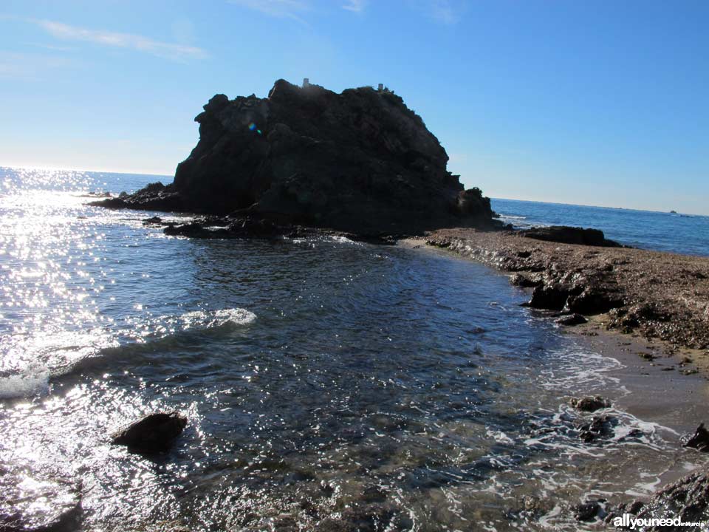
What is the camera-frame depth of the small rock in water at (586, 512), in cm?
606.6
